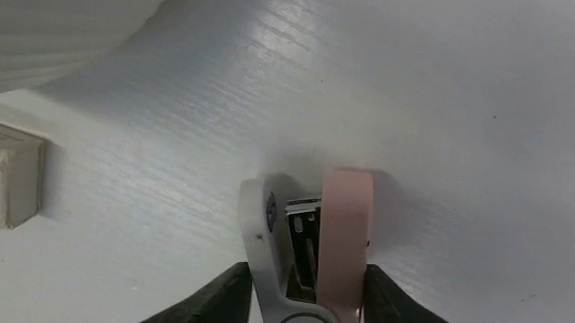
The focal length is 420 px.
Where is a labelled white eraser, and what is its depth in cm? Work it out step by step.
Pixel: (6, 155)
Endpoints: (8, 127), (8, 227)
Span in pixels = 227 − 127 = 100 px
True span ≈ 3.4 cm
Distance = focal length × true span / span in pixels = 420 × 3.4 / 100 = 14.3 cm
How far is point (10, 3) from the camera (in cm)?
6.0
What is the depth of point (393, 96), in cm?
13.5
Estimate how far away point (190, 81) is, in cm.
13.6
